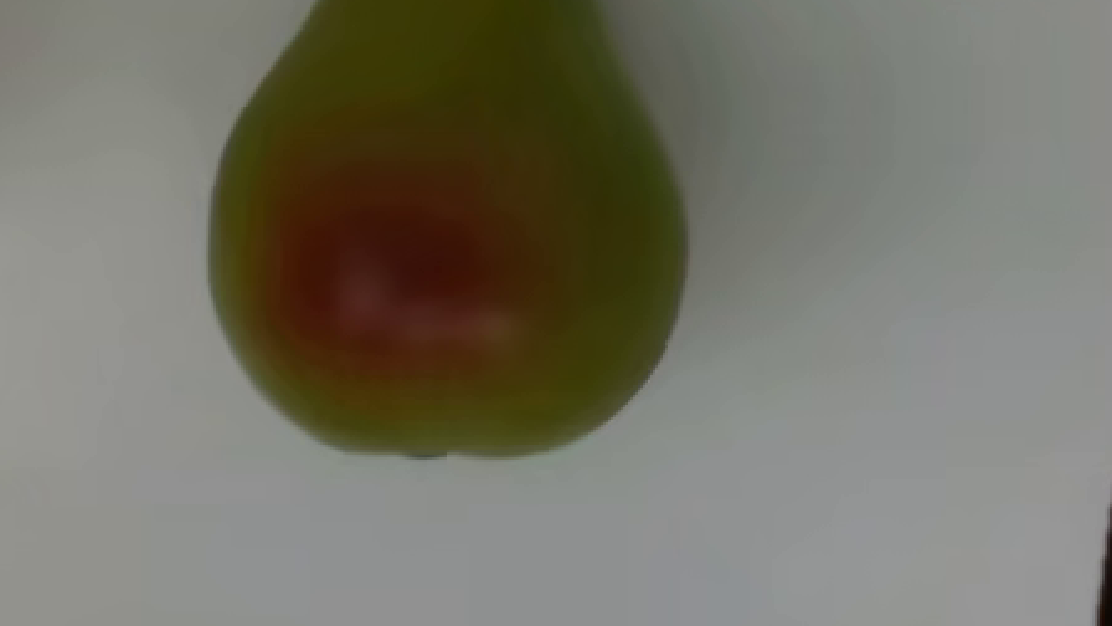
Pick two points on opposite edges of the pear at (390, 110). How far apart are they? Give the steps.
Physical span ≈ 6.6 cm
Opposite edges: (217, 181), (607, 22)
Span in the image = √((607 − 217)² + (181 − 22)²) = 421 px
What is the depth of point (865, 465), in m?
0.267
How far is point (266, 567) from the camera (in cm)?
27.8
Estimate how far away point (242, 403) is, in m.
0.273
